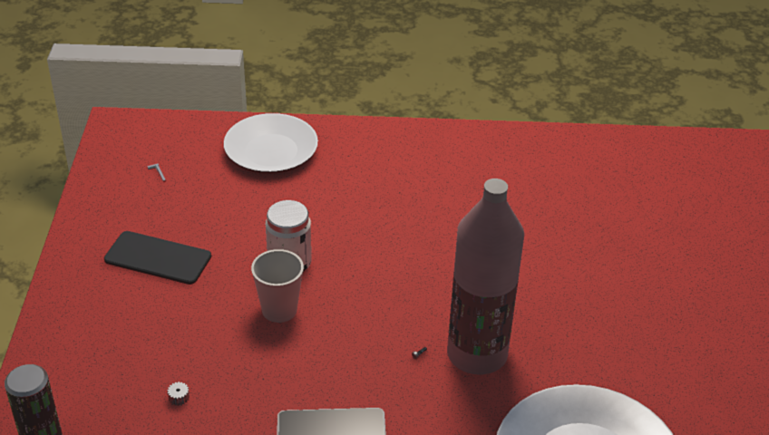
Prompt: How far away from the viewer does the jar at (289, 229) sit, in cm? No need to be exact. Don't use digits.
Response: One hundred seventy-five centimetres

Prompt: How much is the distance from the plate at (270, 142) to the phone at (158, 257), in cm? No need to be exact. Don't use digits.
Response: Thirty-three centimetres

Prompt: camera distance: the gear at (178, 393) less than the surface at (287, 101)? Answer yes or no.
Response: Yes

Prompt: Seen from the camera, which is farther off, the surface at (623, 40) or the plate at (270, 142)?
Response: The surface at (623, 40)

